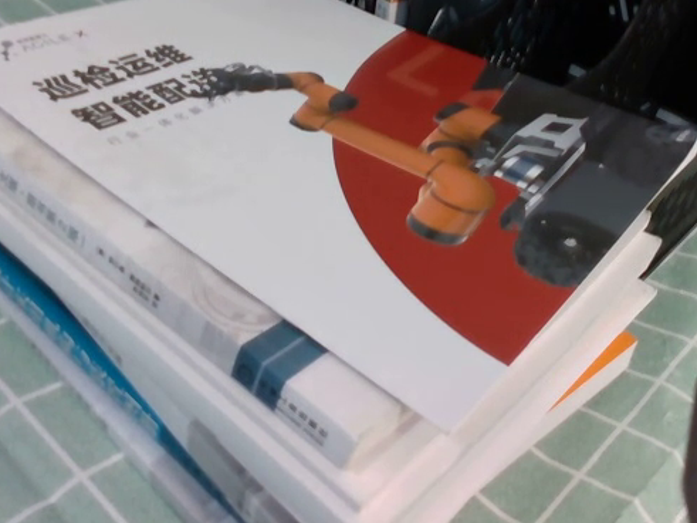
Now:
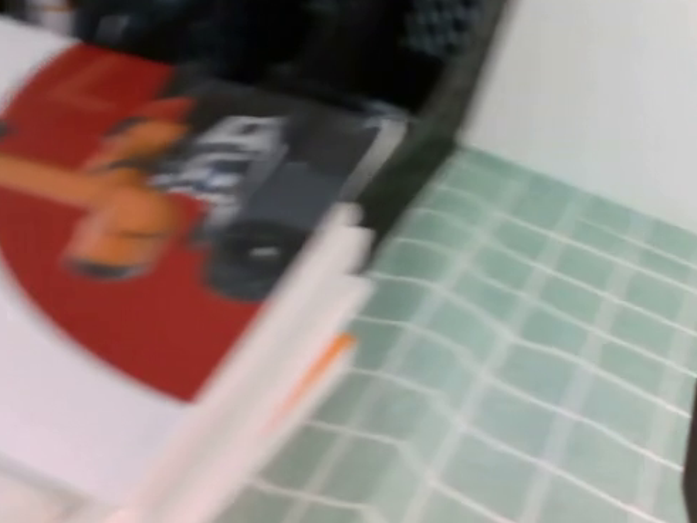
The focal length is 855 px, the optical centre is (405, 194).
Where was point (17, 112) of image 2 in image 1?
[363, 87]
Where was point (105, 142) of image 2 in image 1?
[433, 124]
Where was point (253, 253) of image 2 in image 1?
[560, 242]
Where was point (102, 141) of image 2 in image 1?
[431, 122]
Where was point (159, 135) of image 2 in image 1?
[476, 122]
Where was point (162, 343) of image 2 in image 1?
[481, 307]
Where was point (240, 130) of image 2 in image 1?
[549, 127]
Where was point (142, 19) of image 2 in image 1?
[461, 14]
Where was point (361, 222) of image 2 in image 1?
[652, 230]
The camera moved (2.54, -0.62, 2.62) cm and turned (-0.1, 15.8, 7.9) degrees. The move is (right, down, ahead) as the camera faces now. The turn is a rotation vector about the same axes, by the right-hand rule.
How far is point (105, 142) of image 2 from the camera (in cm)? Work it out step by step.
Match in image 1: (433, 124)
Lens distortion: small
Without the rotation = (433, 124) rotated by (0.1, -15.8, -7.9) degrees = (183, 134)
Disparity in x = 183 − 105 = 78 px
Pixels from centre = 183 − 405 = -222 px
Depth = (focal length × move right − pixels from centre × move ahead) / disparity = (855 × 2.54 − (-222) × 2.62) / 78 = (2171.7 − (-581.64)) / 78 = 2753.34 / 78 = 35.3 cm
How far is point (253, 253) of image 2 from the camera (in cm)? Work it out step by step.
Match in image 1: (560, 242)
Lens distortion: small
Without the rotation = (560, 242) rotated by (0.1, -15.8, -7.9) degrees = (328, 235)
Disparity in x = 328 − 253 = 75 px
Pixels from centre = 328 − 405 = -77 px
Depth = (focal length × move right − pixels from centre × move ahead) / disparity = (855 × 2.54 − (-77) × 2.62) / 75 = (2171.7 − (-201.74)) / 75 = 2373.44 / 75 = 31.6 cm
